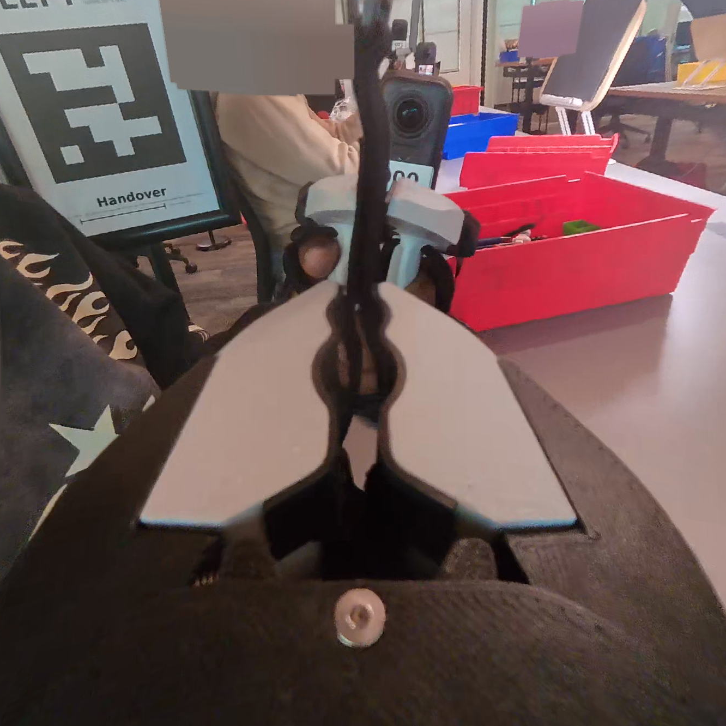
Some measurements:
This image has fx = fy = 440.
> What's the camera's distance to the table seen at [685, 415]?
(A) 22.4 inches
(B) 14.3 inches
B
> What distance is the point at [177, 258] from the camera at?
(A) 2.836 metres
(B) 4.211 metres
A
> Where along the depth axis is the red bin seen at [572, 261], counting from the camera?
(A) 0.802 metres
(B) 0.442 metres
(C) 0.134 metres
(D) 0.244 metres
B
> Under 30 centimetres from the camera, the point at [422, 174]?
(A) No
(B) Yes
B
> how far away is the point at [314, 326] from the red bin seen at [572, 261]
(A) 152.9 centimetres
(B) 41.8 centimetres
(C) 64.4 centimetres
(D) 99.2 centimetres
B
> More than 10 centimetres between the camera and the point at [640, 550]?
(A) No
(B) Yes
A
